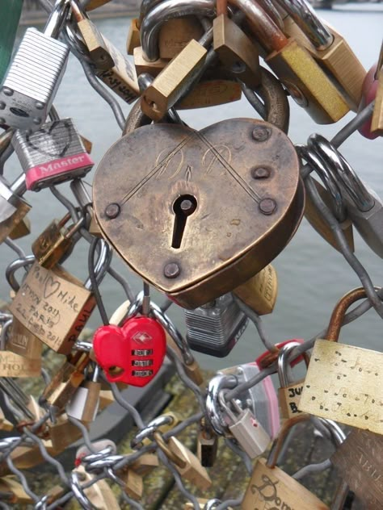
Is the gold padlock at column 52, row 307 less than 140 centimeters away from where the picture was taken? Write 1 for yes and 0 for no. 1
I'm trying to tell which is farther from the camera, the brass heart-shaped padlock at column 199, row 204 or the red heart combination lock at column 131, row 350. The red heart combination lock, by depth.
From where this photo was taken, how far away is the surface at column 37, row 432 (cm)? It's 72.0 centimeters away.
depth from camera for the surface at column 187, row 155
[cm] I'd estimate 45.0 centimeters.
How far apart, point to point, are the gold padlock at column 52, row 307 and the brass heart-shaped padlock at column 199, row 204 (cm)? That's roughly 16.3 centimeters.
